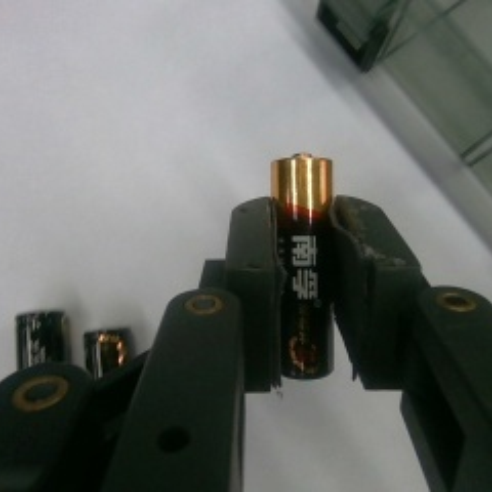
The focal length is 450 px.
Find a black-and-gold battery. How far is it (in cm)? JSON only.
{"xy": [302, 189], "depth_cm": 8.8}
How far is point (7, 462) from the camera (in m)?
0.05
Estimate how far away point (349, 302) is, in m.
0.08
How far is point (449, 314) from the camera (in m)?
0.07
